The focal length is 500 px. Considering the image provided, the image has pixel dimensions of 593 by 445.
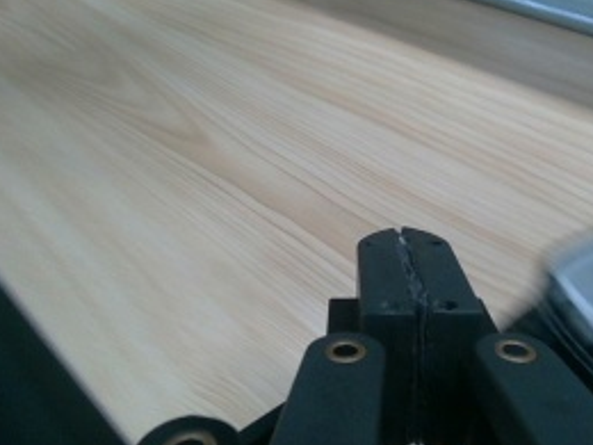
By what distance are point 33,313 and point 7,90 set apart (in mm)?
167

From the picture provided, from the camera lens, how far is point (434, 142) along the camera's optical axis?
0.702 feet

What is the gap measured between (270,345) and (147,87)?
0.176 m

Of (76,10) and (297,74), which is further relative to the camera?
(76,10)

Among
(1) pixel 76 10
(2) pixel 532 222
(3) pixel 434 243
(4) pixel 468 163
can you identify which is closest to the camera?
(3) pixel 434 243

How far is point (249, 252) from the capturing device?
0.630 feet

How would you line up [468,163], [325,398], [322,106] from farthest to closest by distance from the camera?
[322,106], [468,163], [325,398]

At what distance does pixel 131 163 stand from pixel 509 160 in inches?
6.66

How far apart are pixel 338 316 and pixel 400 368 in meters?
0.018

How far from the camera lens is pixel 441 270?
0.089 metres

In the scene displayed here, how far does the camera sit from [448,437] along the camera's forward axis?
7.5 cm

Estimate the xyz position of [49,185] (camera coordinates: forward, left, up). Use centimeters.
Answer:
(24.0, 11.1, 1.6)

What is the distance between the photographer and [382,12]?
296 mm

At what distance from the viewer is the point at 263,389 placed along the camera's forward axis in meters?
0.155

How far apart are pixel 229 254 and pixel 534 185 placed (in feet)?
0.403

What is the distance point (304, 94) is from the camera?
25.3cm

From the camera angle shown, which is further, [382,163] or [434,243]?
[382,163]

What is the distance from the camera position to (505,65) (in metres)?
0.242

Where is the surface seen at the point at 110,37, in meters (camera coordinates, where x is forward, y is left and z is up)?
(0.326, 0.113, 0.114)

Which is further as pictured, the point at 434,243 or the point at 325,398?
the point at 434,243

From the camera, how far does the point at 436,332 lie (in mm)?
75

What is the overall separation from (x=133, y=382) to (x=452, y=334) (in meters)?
0.124

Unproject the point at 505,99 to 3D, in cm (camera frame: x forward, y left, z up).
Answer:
(22.5, -9.8, 5.8)
